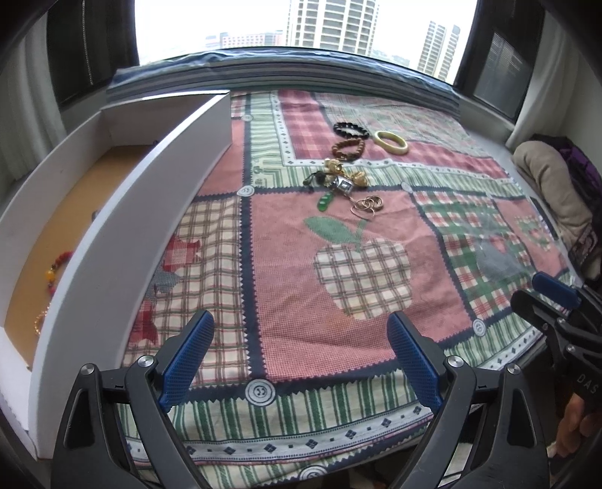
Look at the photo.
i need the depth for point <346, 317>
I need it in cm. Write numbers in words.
twenty-one centimetres

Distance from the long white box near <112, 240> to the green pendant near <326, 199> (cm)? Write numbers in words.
twenty-five centimetres

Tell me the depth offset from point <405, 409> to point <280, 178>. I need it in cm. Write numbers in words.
sixteen centimetres

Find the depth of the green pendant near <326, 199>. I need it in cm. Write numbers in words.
thirty centimetres

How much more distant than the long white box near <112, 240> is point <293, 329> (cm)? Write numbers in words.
six centimetres

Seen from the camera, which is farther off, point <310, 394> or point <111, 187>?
point <111, 187>

